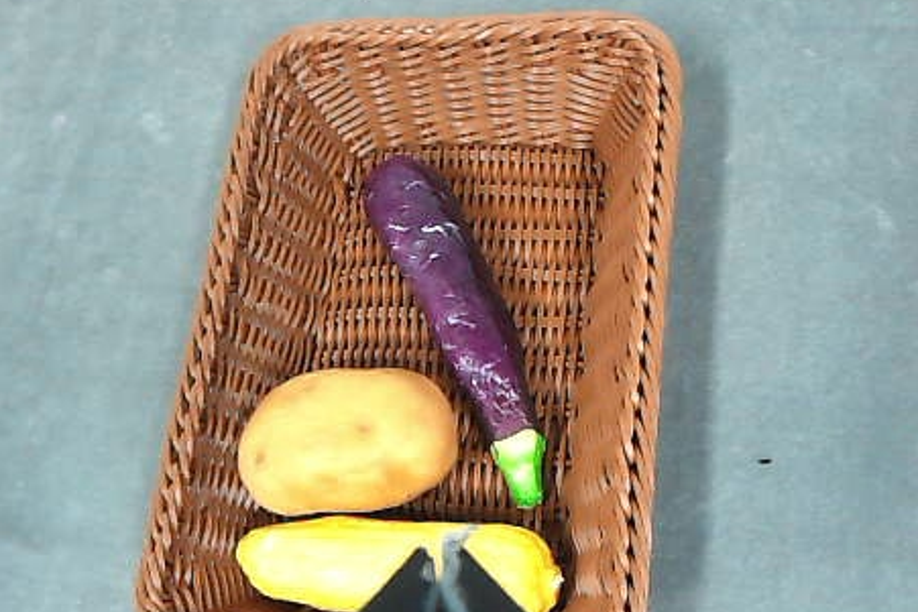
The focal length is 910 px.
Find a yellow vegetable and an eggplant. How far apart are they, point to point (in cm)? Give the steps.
Yellow vegetable: at (355, 564), depth ≈ 35.8 cm
Eggplant: at (452, 312), depth ≈ 38.4 cm
Difference across the image ≈ 10.8 cm
Depth difference = 38.4 − 35.8 = 2.6 cm
Straight-line distance = √(difference across the image² + depth difference²) = √(10.8² + 2.6²) = 11.1 cm
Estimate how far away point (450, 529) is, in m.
0.359
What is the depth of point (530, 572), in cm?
34.8
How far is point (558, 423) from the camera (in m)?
0.407
